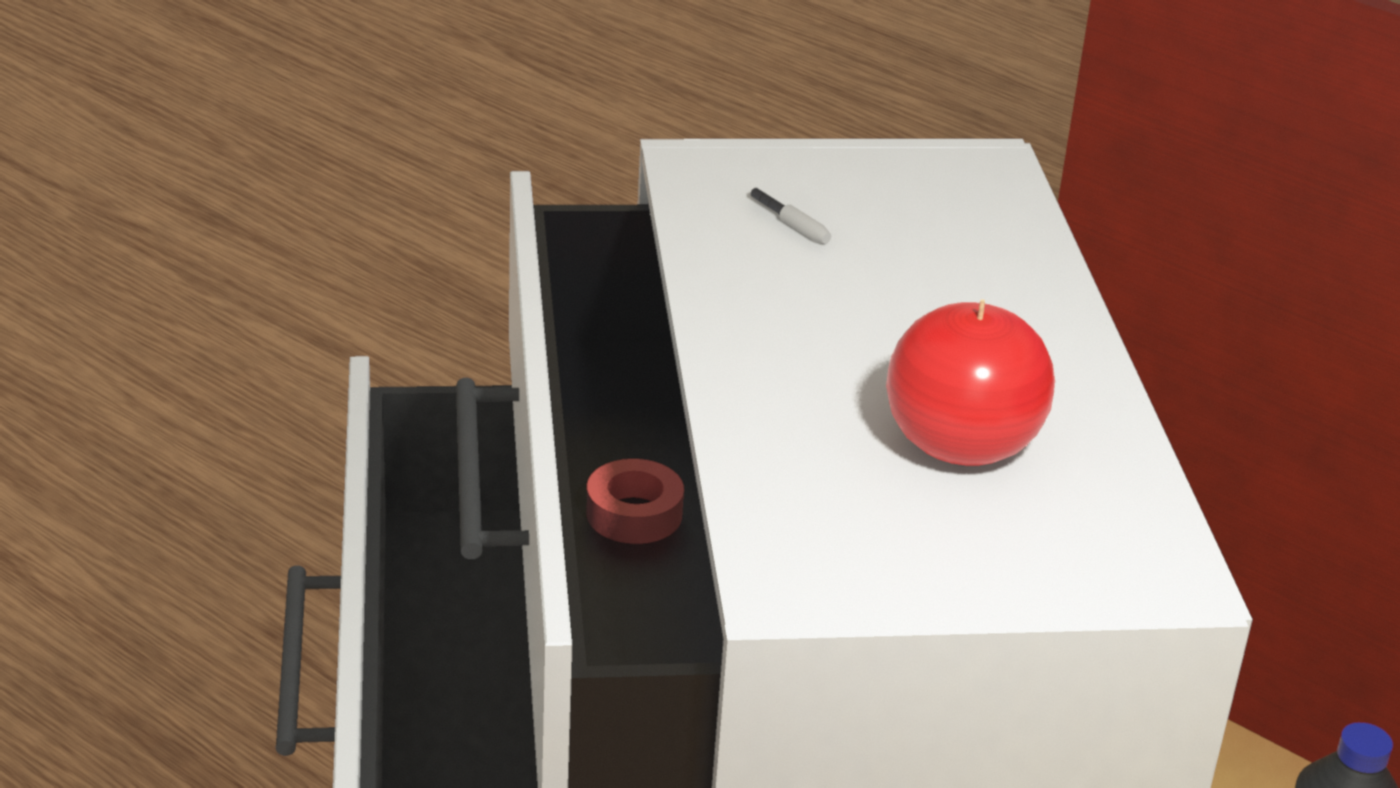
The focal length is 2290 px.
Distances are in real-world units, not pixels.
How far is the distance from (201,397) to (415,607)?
183.8cm

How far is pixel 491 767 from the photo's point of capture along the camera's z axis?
1.32 metres

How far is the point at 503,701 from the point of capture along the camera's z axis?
137.0 centimetres

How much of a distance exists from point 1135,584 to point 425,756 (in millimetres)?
461

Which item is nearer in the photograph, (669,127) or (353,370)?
(353,370)

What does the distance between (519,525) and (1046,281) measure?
0.41 meters

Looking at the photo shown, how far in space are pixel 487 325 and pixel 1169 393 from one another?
1587 millimetres

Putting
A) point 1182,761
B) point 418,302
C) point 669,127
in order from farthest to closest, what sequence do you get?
1. point 669,127
2. point 418,302
3. point 1182,761

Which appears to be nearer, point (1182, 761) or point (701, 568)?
point (1182, 761)

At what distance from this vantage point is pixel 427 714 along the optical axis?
135.7 centimetres

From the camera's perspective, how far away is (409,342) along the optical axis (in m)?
3.34

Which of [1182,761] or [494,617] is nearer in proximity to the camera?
[1182,761]

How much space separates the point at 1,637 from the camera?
275.9 centimetres

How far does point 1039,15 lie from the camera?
173.41 inches

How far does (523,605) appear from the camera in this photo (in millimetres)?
1445

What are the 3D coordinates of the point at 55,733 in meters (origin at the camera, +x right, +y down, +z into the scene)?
(-0.740, 0.390, 2.627)

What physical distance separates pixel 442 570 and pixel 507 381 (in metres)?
1.81

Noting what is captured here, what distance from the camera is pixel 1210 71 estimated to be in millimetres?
1821

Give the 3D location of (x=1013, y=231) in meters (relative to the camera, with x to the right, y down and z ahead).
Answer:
(0.184, -0.095, 1.339)

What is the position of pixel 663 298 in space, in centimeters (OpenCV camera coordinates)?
(-2.3, -6.0, 144.4)

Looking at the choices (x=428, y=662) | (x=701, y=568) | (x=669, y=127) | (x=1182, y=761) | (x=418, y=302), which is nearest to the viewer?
(x=1182, y=761)

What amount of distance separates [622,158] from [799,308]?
2.61 meters

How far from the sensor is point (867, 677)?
1.04 m
